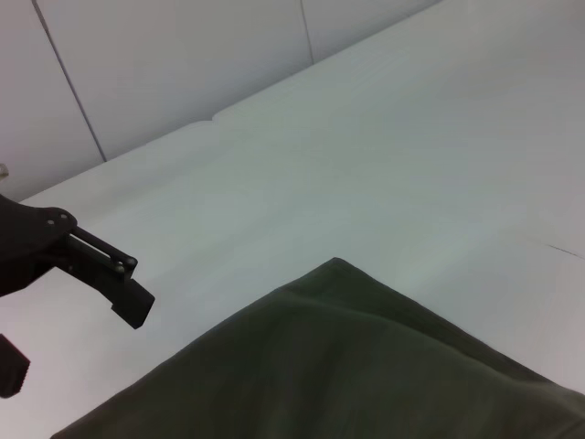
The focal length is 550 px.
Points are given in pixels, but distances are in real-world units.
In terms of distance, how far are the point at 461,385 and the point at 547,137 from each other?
1.063 feet

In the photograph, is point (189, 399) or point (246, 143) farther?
point (246, 143)

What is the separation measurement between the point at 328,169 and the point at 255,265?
16.8cm

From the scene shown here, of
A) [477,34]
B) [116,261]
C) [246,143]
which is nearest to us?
[116,261]

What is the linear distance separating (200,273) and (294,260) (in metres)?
0.086

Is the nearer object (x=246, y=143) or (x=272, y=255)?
(x=272, y=255)

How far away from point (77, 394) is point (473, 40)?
2.386 feet

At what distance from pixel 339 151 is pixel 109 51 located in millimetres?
351

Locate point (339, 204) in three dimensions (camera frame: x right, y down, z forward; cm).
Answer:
(4.1, -1.7, 53.7)

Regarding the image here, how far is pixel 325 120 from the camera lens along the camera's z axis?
28.21 inches

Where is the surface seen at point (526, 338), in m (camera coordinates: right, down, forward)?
(0.145, 0.074, 0.353)

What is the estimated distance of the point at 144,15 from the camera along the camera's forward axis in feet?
2.478

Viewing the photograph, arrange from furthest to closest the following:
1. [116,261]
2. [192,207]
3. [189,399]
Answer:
[192,207] → [189,399] → [116,261]

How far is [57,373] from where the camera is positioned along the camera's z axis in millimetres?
425

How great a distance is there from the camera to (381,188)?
544 mm

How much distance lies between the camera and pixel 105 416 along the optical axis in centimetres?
37.3

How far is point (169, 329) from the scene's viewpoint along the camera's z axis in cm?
43.7

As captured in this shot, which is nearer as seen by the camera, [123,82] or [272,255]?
[272,255]

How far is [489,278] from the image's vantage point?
0.406 meters

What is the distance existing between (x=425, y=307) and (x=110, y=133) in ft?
1.837

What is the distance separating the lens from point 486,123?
2.000 feet

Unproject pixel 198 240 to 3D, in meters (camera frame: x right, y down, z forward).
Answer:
(-0.096, 0.019, 0.540)

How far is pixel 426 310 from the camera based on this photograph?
39.2 centimetres
